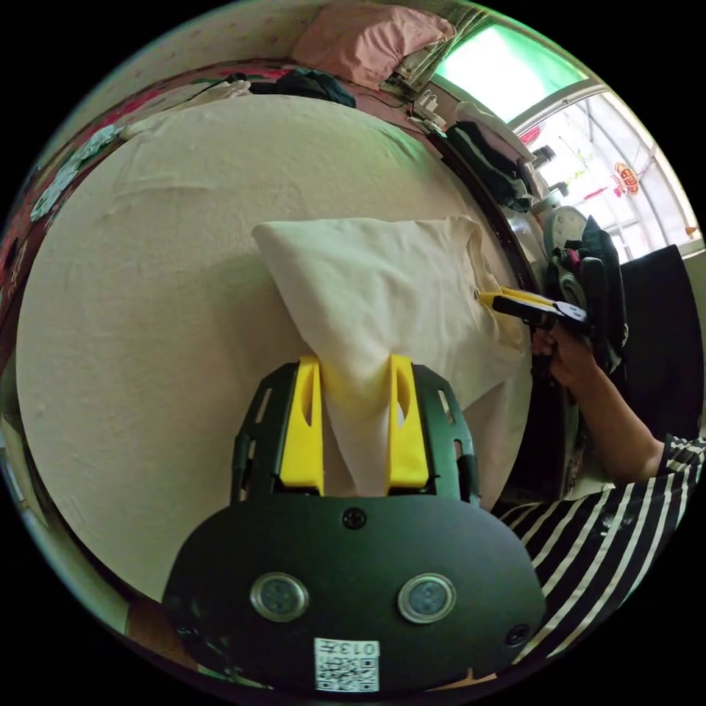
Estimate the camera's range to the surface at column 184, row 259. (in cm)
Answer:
about 14 cm
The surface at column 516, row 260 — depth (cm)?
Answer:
about 37 cm
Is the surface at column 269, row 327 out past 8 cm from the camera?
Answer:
yes
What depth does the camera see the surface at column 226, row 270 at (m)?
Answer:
about 0.15 m
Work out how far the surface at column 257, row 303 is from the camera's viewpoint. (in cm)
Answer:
about 16 cm
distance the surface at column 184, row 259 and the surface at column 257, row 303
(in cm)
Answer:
about 9 cm
